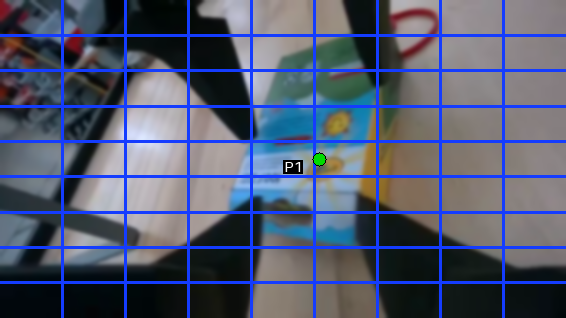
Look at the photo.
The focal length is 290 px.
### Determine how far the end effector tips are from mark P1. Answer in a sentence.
The distance separating mark P1 from the fingertips is 2 cm.

